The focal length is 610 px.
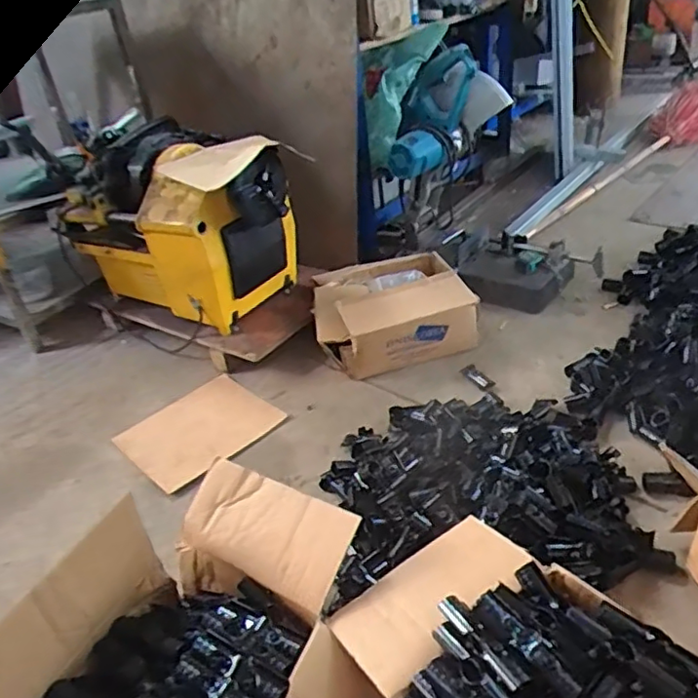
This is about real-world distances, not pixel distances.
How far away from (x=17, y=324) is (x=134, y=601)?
3.833 feet

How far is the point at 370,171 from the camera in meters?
1.796

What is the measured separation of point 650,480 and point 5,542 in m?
1.176

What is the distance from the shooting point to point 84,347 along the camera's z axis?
1753mm

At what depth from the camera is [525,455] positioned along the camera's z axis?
1062 millimetres

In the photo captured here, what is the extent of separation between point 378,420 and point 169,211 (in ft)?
2.254

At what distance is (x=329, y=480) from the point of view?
1.128m

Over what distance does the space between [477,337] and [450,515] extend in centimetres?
60.1

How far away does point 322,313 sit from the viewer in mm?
1437

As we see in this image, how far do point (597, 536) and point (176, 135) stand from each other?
4.133 ft

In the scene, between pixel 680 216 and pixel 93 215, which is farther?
pixel 680 216

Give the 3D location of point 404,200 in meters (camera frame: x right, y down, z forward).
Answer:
(0.171, -0.460, 1.878)

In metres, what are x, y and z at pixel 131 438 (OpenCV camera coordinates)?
(-0.479, 0.196, 1.333)

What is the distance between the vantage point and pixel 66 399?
1.538 metres

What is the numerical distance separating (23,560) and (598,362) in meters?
1.183

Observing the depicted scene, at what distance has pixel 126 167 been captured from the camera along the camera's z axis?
1.531 meters

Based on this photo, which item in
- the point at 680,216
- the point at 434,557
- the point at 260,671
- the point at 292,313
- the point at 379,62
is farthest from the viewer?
the point at 680,216

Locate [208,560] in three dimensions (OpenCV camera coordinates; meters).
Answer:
(-0.208, 0.312, 0.895)

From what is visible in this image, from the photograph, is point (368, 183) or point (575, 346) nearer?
point (575, 346)

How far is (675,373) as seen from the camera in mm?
1170

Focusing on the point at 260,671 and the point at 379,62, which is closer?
the point at 260,671

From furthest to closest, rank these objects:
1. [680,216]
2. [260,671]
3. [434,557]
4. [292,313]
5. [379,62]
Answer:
[680,216], [379,62], [292,313], [434,557], [260,671]

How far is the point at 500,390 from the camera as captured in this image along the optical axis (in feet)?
4.314
